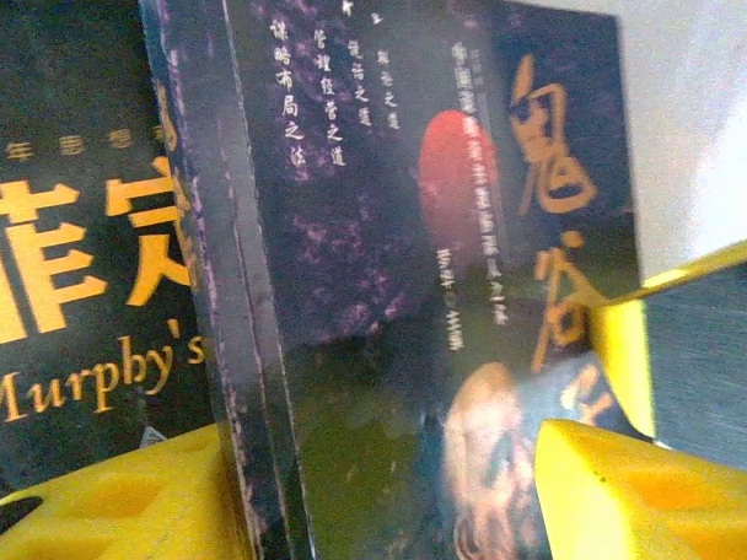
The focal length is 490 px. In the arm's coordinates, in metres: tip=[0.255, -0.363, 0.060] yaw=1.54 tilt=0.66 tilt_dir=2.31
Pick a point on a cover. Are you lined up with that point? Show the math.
Cover: pixel (102, 354)
Spot straight below the gripper: (342, 405)
Error right in the picture ≈ -0.052 m
Error up in the picture ≈ 0.018 m
Picture right, in the arm's axes = (cos(yaw), sin(yaw)) = (cos(1.54), sin(1.54)) = (0.031, 1.000)
Picture up, in the arm's axes = (-sin(yaw), cos(yaw)) = (-1.000, 0.031)
Move = error right * picture right + error up * picture up = -0.052 * (0.031, 1.000) + 0.018 * (-1.000, 0.031) = (-0.020, -0.051) m
Target = tip + move = (0.255, -0.363) + (-0.020, -0.051) = (0.235, -0.414) m
Distance to move = sqrt((-0.020)^2 + (-0.051)^2) = 0.055 m
Lined up (within 0.02 m)? 0.055 >= 0.02, so no
